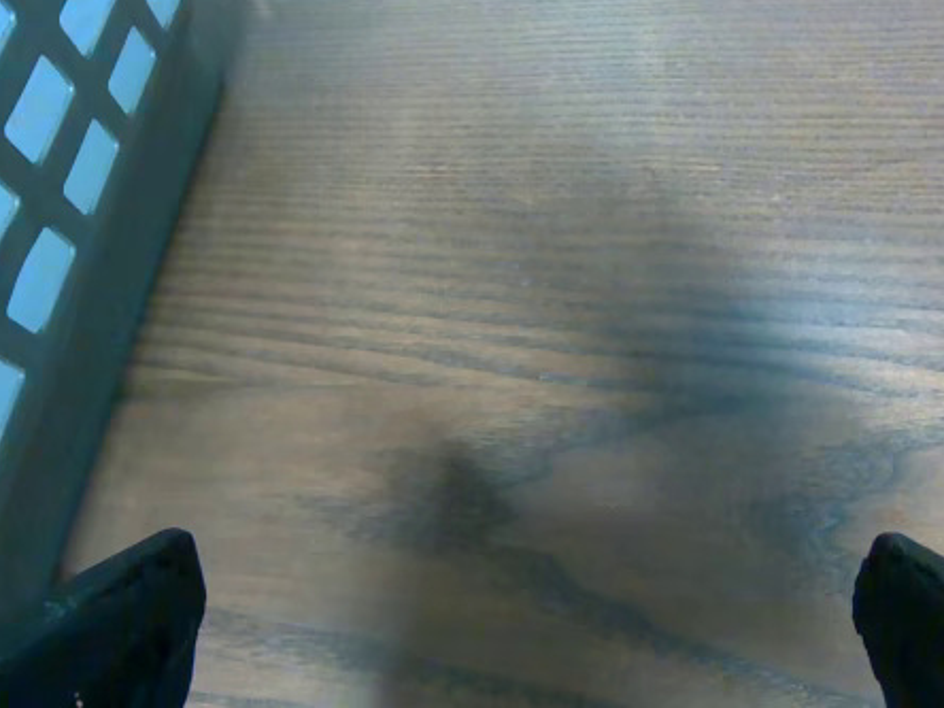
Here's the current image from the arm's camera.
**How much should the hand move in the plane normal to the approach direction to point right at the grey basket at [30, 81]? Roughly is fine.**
117 millimeters to the left / 53 millimeters up

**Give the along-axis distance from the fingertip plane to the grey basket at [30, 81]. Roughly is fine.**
about 101 millimeters

